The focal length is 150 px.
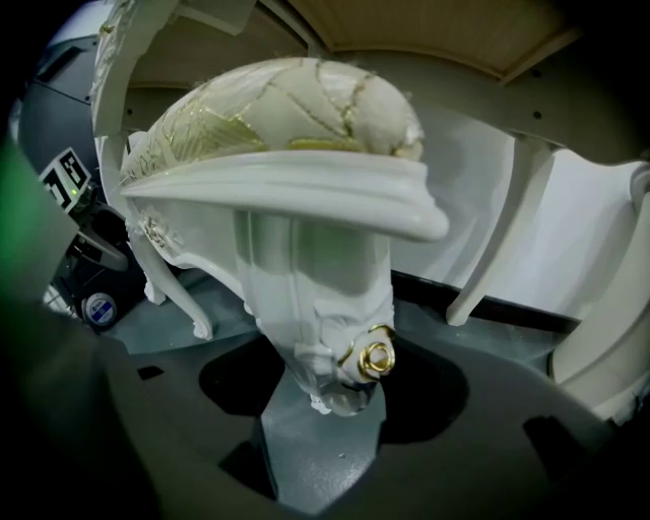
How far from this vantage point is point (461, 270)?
38.3 cm

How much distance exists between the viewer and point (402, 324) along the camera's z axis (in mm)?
425

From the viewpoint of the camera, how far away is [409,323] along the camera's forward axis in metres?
0.43

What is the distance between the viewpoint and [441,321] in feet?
1.42

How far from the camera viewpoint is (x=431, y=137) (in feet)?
0.87

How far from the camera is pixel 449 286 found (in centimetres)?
41.5

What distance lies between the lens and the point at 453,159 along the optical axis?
269 mm
